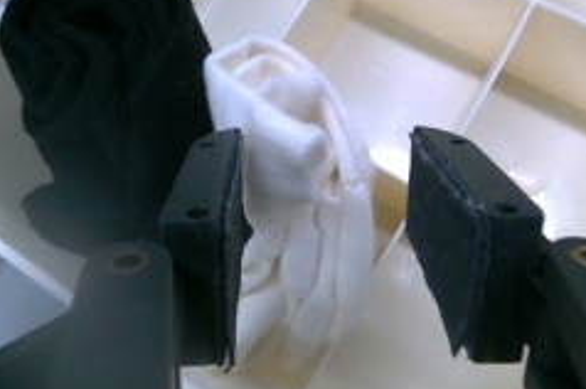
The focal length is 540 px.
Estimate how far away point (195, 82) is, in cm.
13.5
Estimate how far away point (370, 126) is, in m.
0.195
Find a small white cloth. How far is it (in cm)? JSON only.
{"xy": [289, 215], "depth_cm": 10.9}
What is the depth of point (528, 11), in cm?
14.8
